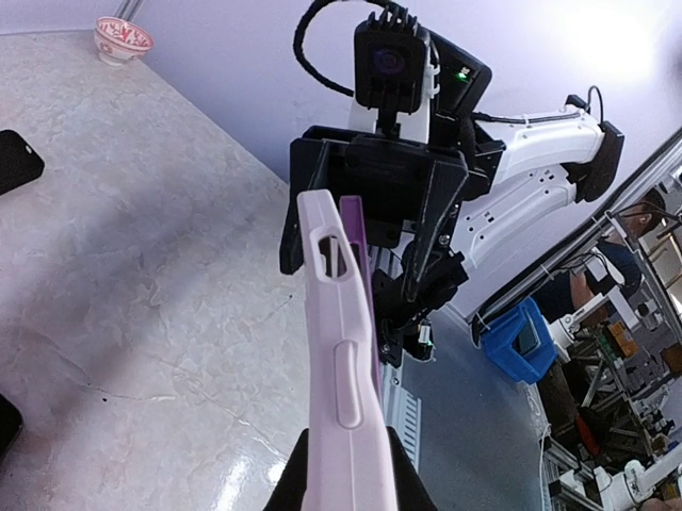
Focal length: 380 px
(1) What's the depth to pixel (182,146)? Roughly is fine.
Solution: 50 cm.
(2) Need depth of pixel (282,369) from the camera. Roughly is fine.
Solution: 37 cm.
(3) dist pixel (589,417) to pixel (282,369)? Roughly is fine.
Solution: 307 cm.
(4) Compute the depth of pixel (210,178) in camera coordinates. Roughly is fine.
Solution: 50 cm.
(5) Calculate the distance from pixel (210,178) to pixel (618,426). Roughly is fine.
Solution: 363 cm.
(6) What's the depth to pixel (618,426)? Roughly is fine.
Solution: 245 cm.
